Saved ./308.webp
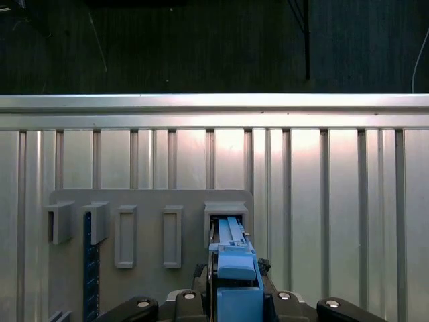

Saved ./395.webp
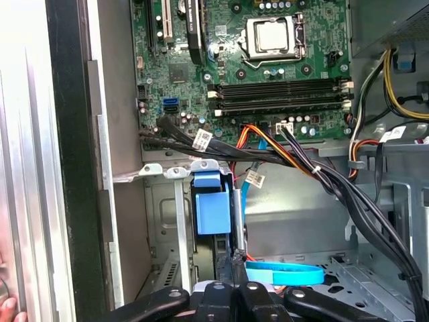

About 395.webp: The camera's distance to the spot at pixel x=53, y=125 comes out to 32 centimeters.
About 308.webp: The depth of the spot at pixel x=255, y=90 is 109 centimeters.
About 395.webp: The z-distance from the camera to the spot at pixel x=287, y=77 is 30 centimeters.
